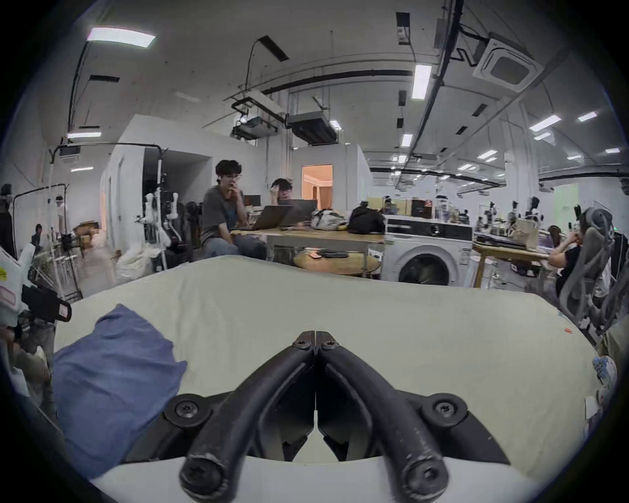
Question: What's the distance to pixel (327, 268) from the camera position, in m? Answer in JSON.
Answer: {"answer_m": 1.433}

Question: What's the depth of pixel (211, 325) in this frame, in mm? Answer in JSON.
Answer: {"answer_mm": 437}

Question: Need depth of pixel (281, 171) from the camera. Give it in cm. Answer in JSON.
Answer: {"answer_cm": 562.1}

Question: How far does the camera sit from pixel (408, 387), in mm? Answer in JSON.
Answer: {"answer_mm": 260}

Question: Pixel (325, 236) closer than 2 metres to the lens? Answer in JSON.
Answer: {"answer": true}

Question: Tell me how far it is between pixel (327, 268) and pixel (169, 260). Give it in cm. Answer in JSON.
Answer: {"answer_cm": 222.9}

